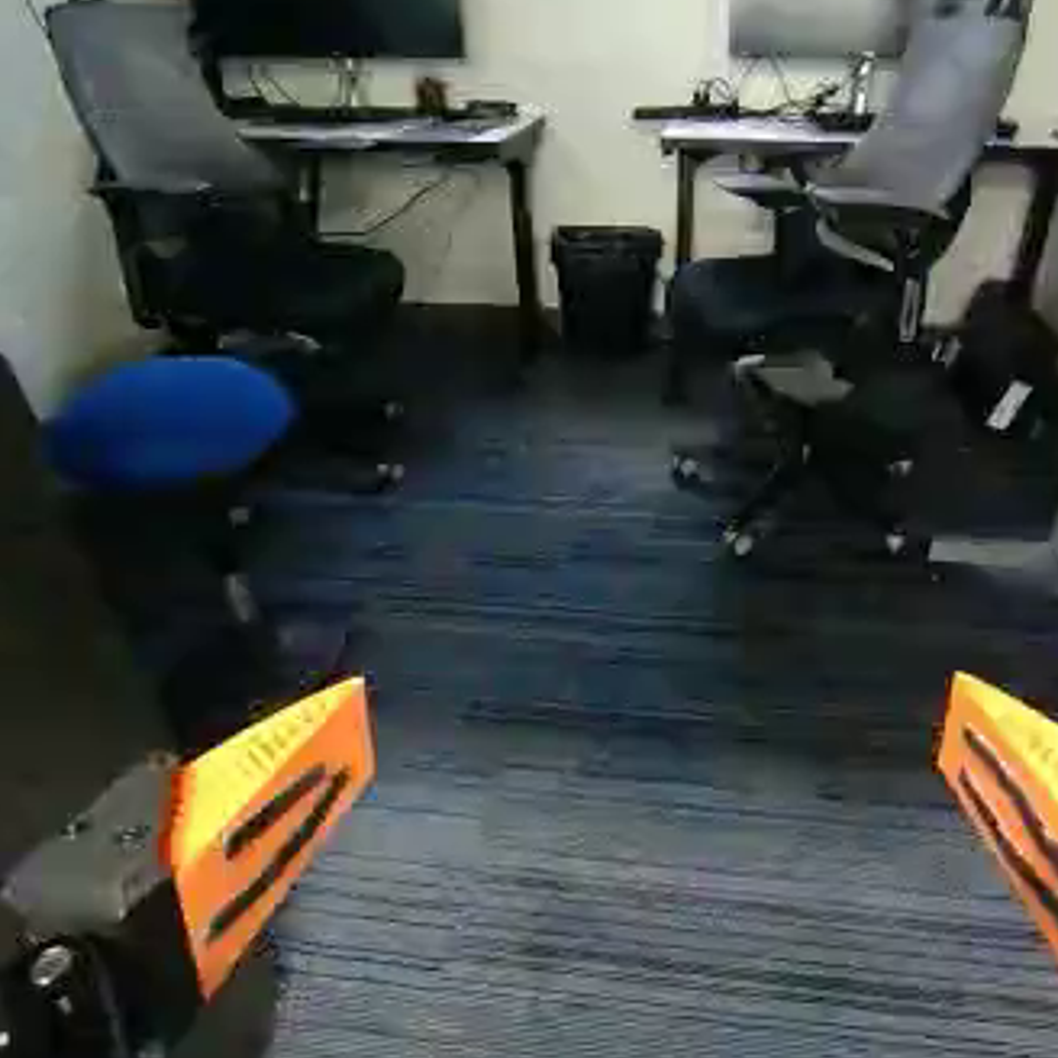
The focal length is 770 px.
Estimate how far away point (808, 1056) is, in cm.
93.4
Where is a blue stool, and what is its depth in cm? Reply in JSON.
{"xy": [162, 440], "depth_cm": 103.9}
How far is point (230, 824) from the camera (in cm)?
13.2
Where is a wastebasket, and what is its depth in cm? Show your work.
Position in the image: (604, 266)
Edge pixels: (608, 227), (608, 353)
Span in pixels = 353 - 227 = 126 px
Physical span ≈ 42.3 cm
Depth = focal length · physical span / span in pixels = 770 · 42.3 / 126 = 258.5 cm
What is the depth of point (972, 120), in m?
1.413
